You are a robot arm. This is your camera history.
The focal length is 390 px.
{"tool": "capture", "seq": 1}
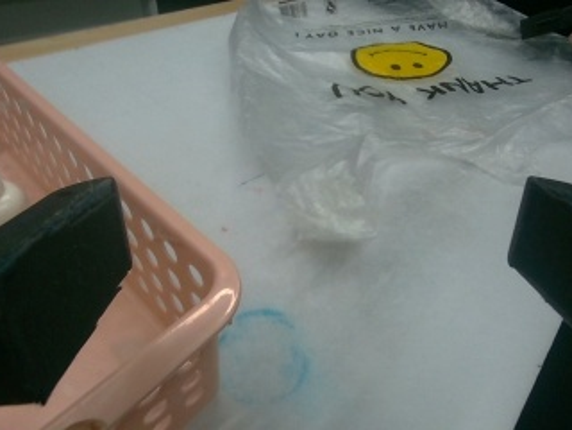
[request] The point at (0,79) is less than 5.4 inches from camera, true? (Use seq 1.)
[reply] No
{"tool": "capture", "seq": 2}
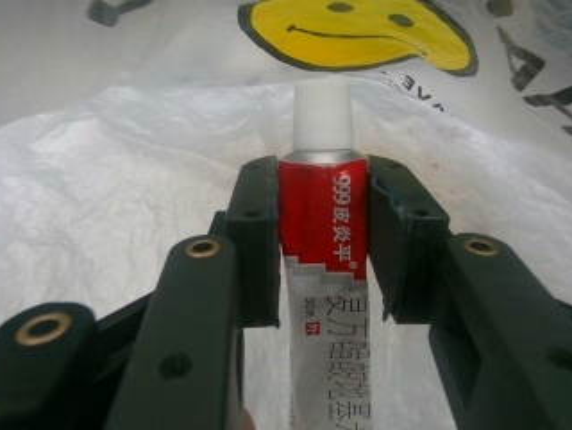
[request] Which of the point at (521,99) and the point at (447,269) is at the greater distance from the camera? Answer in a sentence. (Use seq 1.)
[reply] The point at (521,99) is the more distant one.
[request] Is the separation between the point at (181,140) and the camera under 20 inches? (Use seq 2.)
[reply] Yes
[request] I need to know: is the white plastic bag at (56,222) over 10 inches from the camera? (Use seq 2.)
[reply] No
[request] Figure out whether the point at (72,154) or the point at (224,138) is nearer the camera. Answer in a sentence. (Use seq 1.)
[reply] The point at (72,154) is closer.
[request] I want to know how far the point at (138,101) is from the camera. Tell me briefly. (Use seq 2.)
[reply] Depth: 10.6 inches.
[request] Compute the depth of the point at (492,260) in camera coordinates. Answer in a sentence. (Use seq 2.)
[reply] I'd say 2.8 inches.
